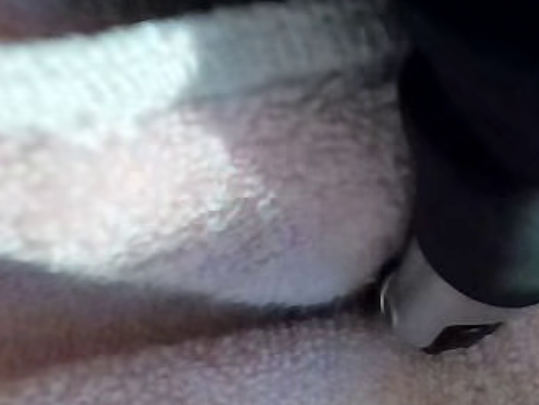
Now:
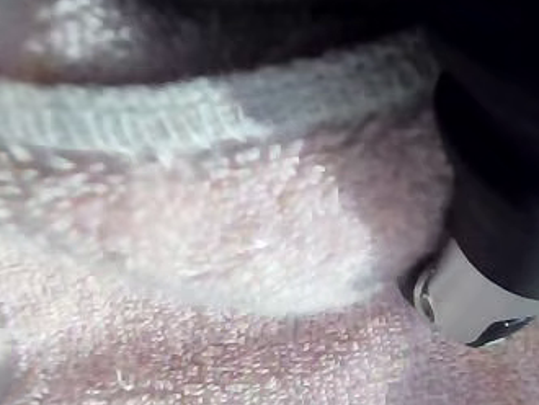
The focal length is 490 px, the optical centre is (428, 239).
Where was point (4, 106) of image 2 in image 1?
out of view
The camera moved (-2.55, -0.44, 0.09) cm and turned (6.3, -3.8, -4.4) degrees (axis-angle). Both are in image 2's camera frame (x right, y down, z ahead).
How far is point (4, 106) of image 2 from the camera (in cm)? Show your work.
In image 1: out of view, so can't triangulate
Estimated depth ~ 9.0 cm
